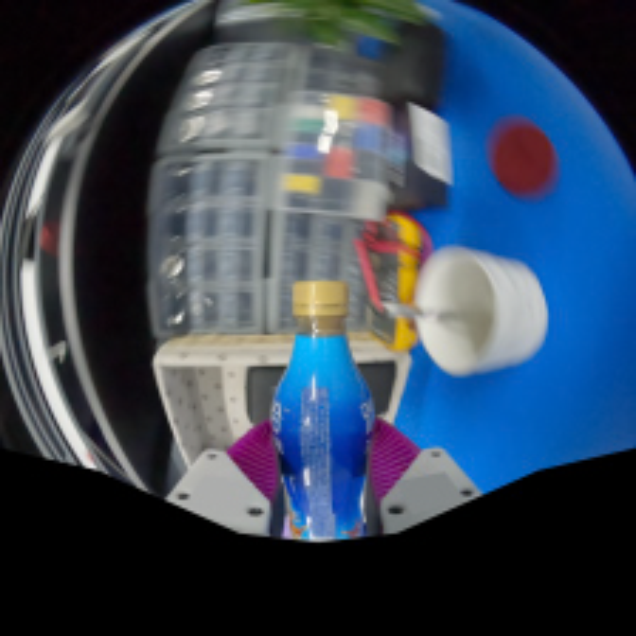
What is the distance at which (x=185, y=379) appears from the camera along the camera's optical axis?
0.333 metres

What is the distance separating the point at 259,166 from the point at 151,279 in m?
0.229

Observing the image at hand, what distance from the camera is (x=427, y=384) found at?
30.8 centimetres

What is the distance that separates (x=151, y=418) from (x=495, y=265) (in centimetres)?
57.4

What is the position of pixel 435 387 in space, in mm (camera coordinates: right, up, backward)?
(152, -93, -290)

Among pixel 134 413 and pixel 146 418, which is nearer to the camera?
pixel 134 413

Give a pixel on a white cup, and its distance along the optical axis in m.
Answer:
(472,305), 0.175 m

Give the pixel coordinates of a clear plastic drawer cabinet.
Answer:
[271,171]

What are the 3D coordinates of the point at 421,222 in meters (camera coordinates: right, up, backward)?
(0.145, 0.133, -0.314)

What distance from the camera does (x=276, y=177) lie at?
12.25 inches

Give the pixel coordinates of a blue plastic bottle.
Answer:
(322, 413)

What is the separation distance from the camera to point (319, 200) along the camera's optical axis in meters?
0.294

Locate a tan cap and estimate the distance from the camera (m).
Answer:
(319, 296), 0.104 m

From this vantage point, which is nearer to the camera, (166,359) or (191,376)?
(166,359)

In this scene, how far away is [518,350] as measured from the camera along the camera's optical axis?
13.9 cm

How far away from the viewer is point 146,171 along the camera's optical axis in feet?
0.989

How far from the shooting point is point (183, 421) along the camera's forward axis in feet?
1.012

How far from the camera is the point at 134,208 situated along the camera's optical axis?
302 millimetres

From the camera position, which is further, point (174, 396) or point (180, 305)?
point (180, 305)

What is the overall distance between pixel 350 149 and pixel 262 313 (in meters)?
0.270

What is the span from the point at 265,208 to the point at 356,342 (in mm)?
232
